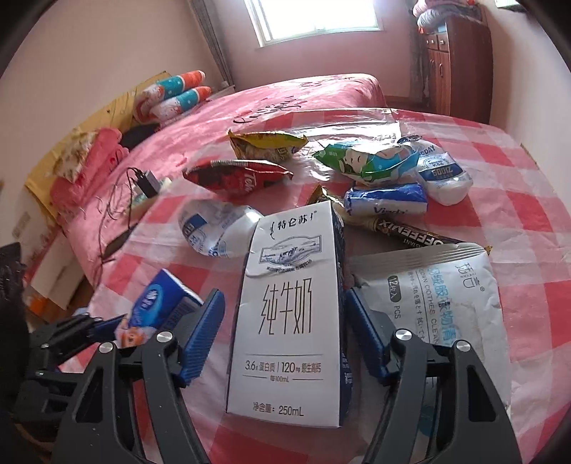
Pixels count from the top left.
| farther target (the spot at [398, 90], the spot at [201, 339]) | spot at [398, 90] |
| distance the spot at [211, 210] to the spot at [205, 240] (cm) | 3.3 |
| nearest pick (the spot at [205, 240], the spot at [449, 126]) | spot at [205, 240] |
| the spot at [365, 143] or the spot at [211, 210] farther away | spot at [365, 143] |
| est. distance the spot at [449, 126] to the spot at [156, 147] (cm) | 135.6 |
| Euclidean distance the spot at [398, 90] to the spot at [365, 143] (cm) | 236.1 |
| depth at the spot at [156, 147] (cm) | 105.4 |
